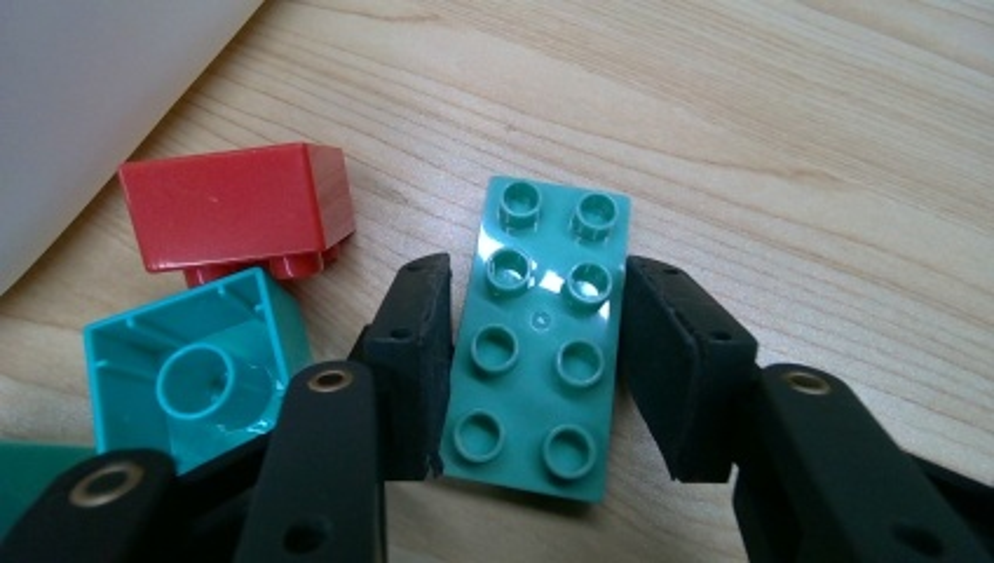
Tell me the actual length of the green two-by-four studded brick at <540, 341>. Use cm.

5.7 centimetres.

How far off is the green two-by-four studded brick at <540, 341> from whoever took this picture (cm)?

9.3 centimetres.

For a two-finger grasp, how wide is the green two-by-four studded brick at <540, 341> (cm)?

2.9 centimetres.

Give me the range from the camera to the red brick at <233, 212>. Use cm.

8.7 centimetres.

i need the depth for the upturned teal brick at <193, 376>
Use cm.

9.0 centimetres.

